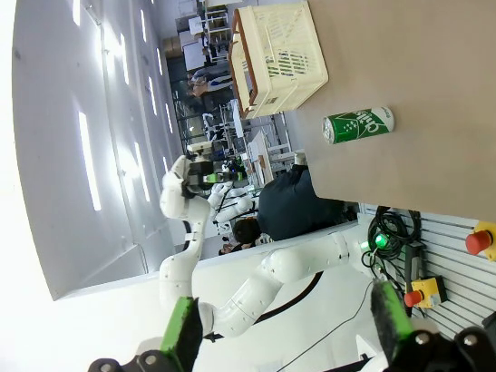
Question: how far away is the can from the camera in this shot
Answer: 57.7 centimetres

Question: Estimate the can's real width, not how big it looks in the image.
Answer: 5.3 centimetres

